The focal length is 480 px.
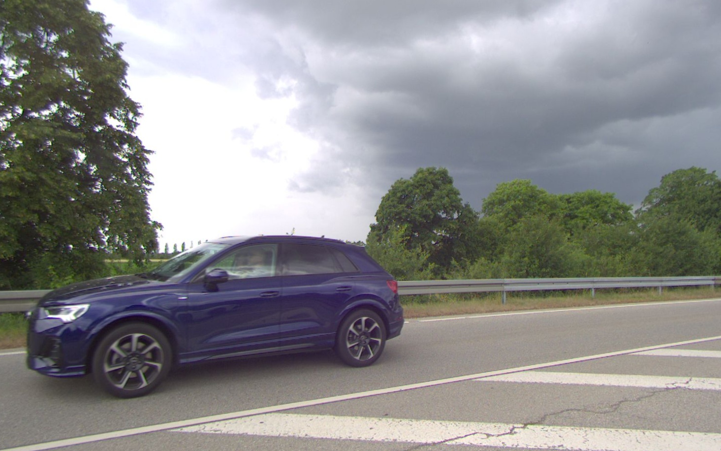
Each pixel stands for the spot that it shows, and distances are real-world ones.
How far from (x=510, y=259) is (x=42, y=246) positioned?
14062 mm

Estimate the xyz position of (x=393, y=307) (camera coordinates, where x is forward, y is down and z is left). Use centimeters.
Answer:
(627, 103, -42)

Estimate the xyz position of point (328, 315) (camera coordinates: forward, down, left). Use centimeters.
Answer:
(585, 106, 39)

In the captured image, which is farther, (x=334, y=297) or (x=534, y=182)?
(x=534, y=182)

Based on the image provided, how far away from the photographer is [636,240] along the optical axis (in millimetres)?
20832

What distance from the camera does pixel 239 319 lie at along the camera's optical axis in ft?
17.1

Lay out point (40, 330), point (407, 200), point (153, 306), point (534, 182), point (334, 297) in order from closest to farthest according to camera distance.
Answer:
point (153, 306), point (334, 297), point (40, 330), point (407, 200), point (534, 182)

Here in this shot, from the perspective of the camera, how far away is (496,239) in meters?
44.8

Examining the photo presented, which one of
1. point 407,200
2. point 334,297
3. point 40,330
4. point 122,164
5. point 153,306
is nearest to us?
point 153,306

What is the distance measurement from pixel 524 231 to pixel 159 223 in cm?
1182

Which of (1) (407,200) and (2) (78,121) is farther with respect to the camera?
(1) (407,200)

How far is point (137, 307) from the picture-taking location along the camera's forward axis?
5.15 m

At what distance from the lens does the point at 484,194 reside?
50146 millimetres

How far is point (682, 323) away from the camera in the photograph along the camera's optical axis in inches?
398

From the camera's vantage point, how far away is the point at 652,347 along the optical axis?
7.41m

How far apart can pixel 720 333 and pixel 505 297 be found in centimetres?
486

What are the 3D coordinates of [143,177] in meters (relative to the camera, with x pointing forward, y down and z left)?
(14.61, -1.37, 6.61)

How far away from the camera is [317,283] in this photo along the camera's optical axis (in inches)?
226

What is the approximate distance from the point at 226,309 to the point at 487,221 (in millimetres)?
42334

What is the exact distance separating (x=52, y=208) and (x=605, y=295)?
15.1m

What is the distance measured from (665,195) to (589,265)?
62.9 meters

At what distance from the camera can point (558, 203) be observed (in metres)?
55.8

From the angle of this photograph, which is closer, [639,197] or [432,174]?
[432,174]
